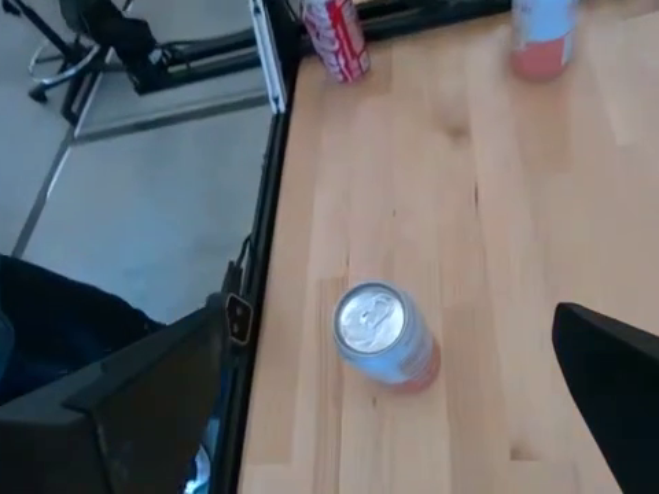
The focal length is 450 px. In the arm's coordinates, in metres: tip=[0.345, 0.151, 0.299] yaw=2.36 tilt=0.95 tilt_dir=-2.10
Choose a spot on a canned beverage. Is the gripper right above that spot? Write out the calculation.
Canned beverage: at (385, 340)
Where the gripper would land: (488, 456)
Gap right in the picture ≈ -0.050 m
Gap up in the picture ≈ 0.060 m
Picture right, in the arm's axes = (cos(yaw), sin(yaw)) = (cos(2.36), sin(2.36)) = (-0.710, 0.704)
Picture up, in the arm's axes = (-sin(yaw), cos(yaw)) = (-0.704, -0.710)
Move = gap right · picture right + gap up · picture up = -0.050 · (-0.710, 0.704) + 0.060 · (-0.704, -0.710) = (-0.007, -0.078) m
Target = tip + move = (0.345, 0.151) + (-0.007, -0.078) = (0.338, 0.073) m
Length of the move = √((-0.007)² + (-0.078)²) = 0.078 m
Lined up (within 0.02 m)? 0.078 ≥ 0.02, so no
